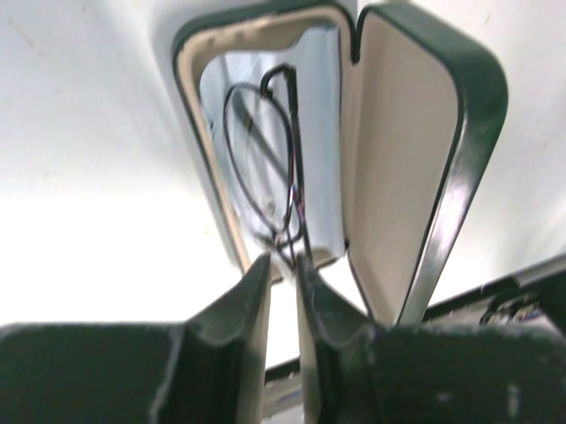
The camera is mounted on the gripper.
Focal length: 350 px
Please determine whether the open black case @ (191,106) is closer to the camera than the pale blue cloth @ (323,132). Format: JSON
{"value": true}
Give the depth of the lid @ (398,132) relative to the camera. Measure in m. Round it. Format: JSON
{"value_m": 0.12}
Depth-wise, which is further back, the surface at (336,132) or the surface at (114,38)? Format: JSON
{"value": "surface at (336,132)"}
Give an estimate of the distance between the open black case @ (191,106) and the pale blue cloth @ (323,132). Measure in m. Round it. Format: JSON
{"value_m": 0.07}
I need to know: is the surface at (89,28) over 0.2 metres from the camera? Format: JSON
{"value": false}
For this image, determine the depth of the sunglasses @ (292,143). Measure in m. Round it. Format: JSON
{"value_m": 0.16}
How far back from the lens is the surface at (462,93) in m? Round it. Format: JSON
{"value_m": 0.08}
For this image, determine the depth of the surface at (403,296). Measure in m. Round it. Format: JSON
{"value_m": 0.15}
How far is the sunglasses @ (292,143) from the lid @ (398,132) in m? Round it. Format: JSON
{"value_m": 0.05}
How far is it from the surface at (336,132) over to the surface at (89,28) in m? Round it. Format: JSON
{"value_m": 0.11}
